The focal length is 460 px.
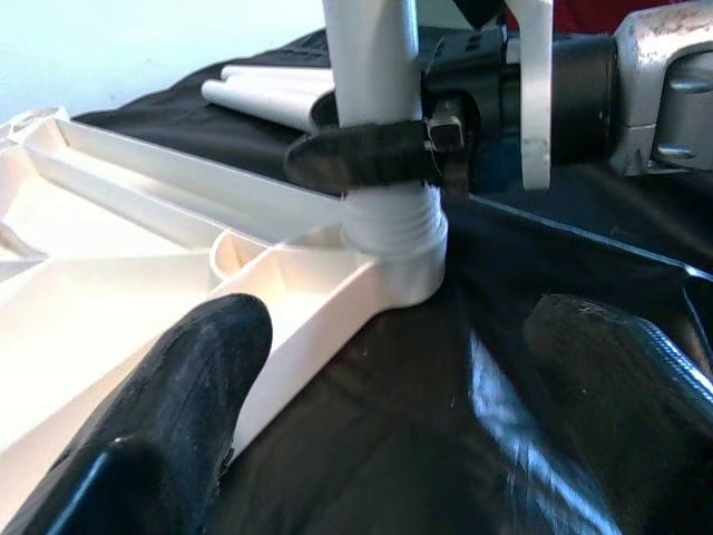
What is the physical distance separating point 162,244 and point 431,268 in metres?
0.178

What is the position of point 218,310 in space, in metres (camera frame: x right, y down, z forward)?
(-0.027, 0.008, 0.084)

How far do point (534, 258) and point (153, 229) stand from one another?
0.239 m

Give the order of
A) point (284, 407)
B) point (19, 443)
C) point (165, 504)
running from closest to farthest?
1. point (165, 504)
2. point (19, 443)
3. point (284, 407)

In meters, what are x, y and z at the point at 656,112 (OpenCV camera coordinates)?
(0.106, -0.057, 0.163)

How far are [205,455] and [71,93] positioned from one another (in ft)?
2.356

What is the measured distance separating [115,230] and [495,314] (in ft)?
0.846

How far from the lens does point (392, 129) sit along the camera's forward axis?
17.9cm

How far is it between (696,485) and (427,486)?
0.334 feet

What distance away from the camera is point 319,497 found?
152 mm

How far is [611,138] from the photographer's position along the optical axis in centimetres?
17.4

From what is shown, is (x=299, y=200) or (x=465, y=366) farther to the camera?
(x=299, y=200)

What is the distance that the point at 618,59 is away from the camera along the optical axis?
16.5 centimetres

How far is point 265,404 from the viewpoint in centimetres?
17.1

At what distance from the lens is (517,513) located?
0.138 metres

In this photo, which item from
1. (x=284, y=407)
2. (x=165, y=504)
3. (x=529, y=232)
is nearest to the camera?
(x=165, y=504)

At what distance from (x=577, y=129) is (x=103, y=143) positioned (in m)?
0.412

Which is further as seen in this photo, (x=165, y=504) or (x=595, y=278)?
(x=595, y=278)

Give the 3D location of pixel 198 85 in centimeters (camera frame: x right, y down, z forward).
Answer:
(-22.7, -25.0, 61.1)

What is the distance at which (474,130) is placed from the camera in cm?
17.8

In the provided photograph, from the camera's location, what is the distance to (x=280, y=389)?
0.176 metres

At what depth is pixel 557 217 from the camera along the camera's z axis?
0.263m

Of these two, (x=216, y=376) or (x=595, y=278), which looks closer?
(x=216, y=376)
